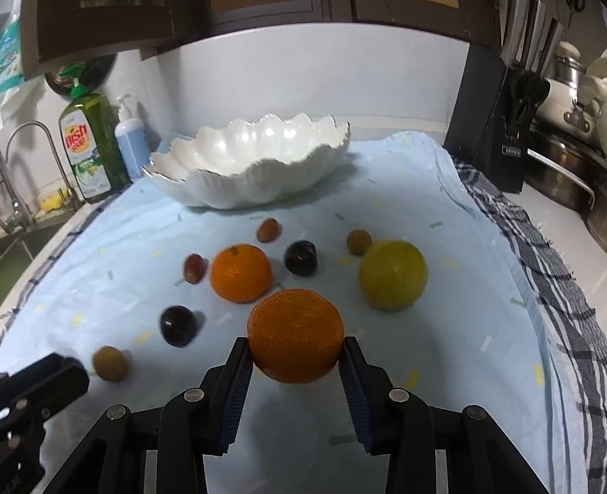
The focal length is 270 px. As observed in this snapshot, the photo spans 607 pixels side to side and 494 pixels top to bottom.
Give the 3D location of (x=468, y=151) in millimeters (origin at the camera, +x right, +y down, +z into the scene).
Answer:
(274, -164, 370)

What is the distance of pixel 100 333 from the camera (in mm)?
174

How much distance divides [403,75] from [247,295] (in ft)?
1.579

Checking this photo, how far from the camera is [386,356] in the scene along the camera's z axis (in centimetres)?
15.3

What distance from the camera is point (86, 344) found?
0.537 ft

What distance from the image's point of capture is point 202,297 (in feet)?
0.668

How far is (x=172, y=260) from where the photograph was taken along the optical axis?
246mm

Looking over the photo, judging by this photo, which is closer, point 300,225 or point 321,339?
point 321,339

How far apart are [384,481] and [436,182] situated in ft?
1.185

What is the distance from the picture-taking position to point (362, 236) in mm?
227

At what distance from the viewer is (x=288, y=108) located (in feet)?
1.518

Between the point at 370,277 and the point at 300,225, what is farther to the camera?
the point at 300,225

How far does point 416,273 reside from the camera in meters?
0.161

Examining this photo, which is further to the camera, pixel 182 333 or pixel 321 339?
pixel 182 333

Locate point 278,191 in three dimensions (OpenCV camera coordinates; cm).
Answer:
(-2.6, -5.9, 27.9)

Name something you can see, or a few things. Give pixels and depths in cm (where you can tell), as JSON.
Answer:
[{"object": "checked cloth", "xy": [555, 298]}, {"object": "yellow-green fruit", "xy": [393, 274], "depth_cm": 16.1}, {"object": "dark plum", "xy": [178, 325], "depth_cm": 16.2}, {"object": "small brown fruit", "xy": [110, 363], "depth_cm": 13.6}, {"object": "white scalloped bowl", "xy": [248, 188], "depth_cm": 26.1}, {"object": "black knife block", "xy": [494, 135], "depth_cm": 30.0}]

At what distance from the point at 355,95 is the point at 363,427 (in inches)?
20.15

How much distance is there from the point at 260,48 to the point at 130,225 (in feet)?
1.212
